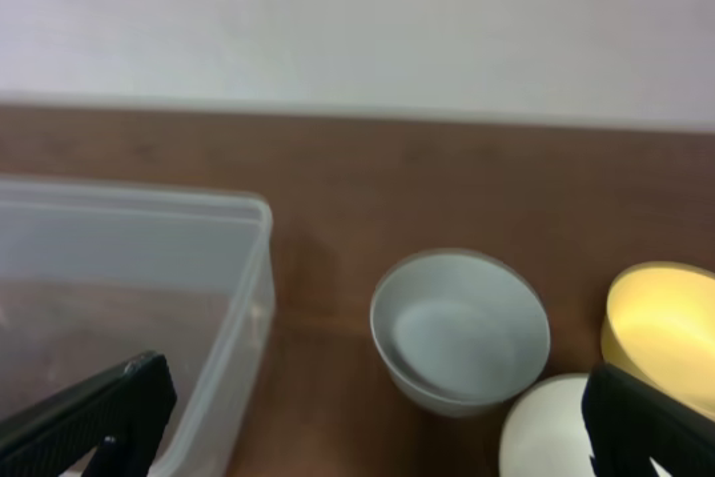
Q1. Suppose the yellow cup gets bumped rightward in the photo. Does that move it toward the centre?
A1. no

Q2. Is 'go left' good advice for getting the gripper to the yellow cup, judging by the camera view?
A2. no

